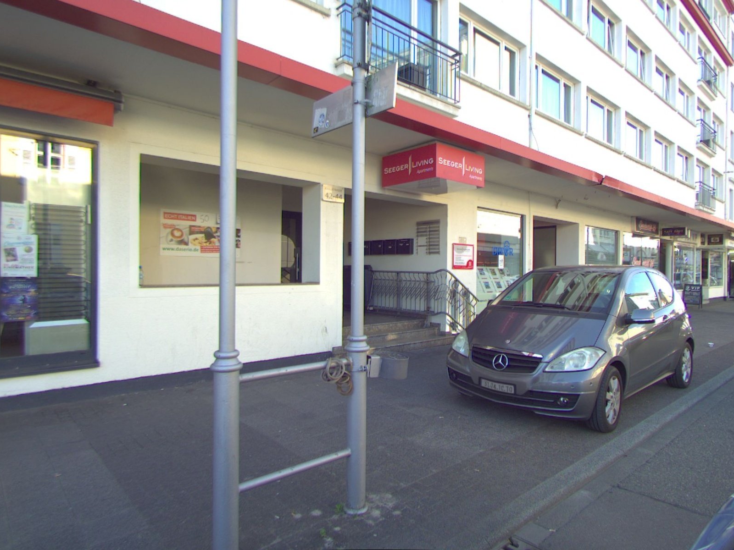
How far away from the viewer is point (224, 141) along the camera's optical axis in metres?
2.28

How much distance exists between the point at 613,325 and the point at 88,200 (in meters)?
5.76

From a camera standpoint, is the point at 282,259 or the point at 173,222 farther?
the point at 282,259

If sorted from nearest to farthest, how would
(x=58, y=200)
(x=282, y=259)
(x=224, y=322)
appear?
(x=58, y=200) < (x=224, y=322) < (x=282, y=259)

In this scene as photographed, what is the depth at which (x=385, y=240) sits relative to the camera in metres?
10.3

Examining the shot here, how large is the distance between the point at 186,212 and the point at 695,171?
22682 mm

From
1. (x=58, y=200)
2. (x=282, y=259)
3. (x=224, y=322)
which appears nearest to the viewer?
(x=58, y=200)

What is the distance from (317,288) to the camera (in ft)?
22.9

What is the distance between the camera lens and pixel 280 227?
28.9 ft

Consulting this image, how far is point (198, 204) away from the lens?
25.7 feet

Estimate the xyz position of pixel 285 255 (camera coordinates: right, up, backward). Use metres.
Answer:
(-1.60, 0.37, -8.97)

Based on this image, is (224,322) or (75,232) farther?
(224,322)

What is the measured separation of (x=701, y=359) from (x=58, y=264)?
9526 millimetres

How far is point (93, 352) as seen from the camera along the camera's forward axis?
202 inches

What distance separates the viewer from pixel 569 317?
4.58 m

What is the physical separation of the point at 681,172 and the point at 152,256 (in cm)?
2205

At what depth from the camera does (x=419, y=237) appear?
31.4 ft

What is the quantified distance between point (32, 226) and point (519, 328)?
5210 mm

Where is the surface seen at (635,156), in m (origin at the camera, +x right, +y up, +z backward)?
(9.31, 3.96, -15.48)

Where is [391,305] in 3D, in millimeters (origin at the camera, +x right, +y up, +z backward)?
(536, -636, -9938)

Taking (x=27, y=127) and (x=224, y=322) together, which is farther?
(x=224, y=322)

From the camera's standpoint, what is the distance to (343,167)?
727 centimetres

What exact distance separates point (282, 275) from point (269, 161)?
2856 millimetres
